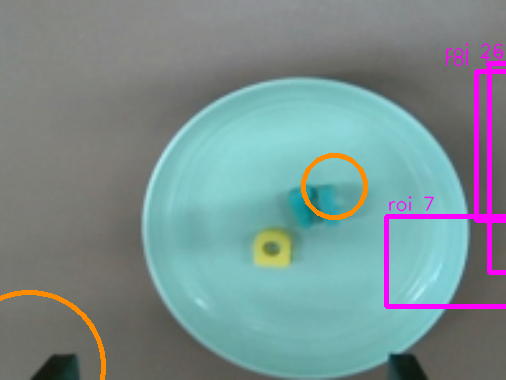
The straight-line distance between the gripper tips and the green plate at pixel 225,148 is 179 millimeters.
